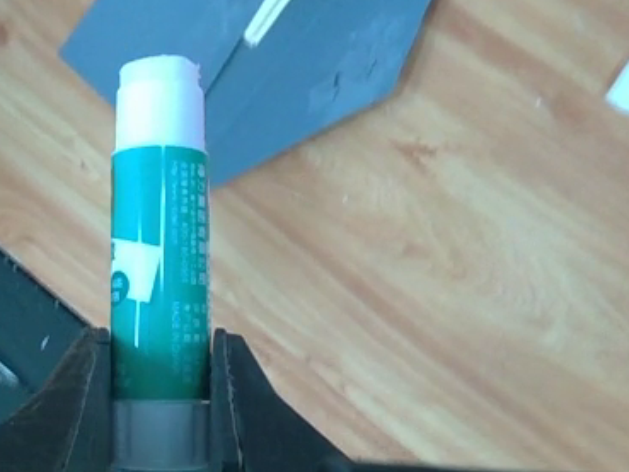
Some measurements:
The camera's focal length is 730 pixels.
**What depth would a depth sensor at the camera report for the spot at pixel 41,224?**
Approximately 448 millimetres.

**quick q: the spot at pixel 62,133 under 1000 millimetres from the cam? True or false?**
true

**The spot at pixel 430,23 is how far from the spot at pixel 420,178?**
Straight line: 80 millimetres.

**Less than 930 millimetres between the lens and the spot at pixel 16,358? True or false?**
true

**How far from the camera would you say the spot at pixel 430,23 is?**
The depth is 401 millimetres.

**How much distance separates the camera from the spot at pixel 261,198?**
I'd say 426 millimetres.

**What is the true 3D distance from the spot at pixel 41,224 to the spot at pixel 253,264?**
Best guess: 141 millimetres.

